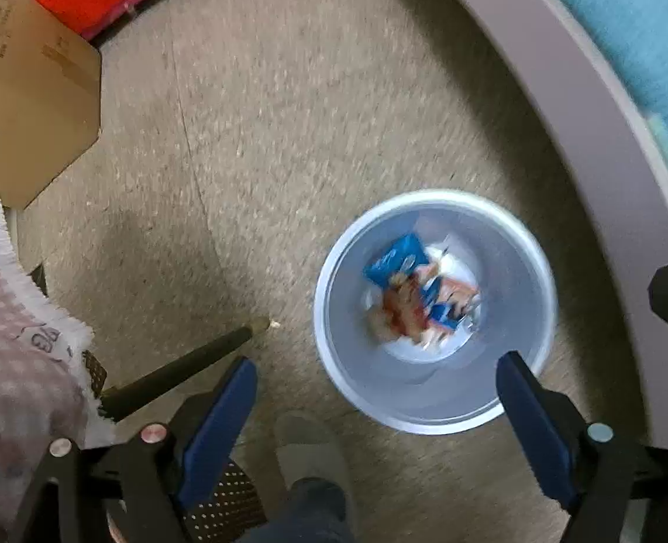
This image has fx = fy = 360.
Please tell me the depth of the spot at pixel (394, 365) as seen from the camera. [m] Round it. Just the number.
0.53

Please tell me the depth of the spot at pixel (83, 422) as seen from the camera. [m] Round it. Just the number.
0.20

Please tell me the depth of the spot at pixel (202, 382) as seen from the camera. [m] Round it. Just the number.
0.68

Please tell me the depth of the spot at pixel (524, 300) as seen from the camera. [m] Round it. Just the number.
0.38

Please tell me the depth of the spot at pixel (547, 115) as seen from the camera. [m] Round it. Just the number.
0.31

